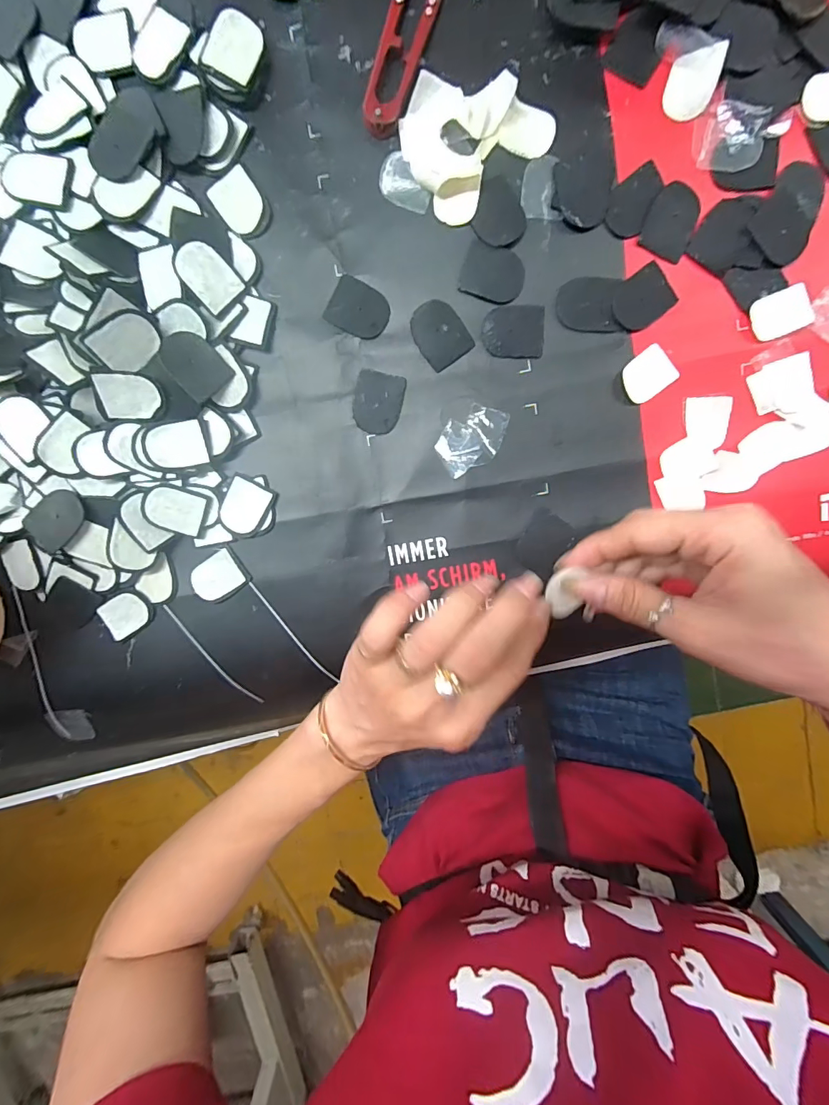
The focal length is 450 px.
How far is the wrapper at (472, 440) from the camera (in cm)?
26.0
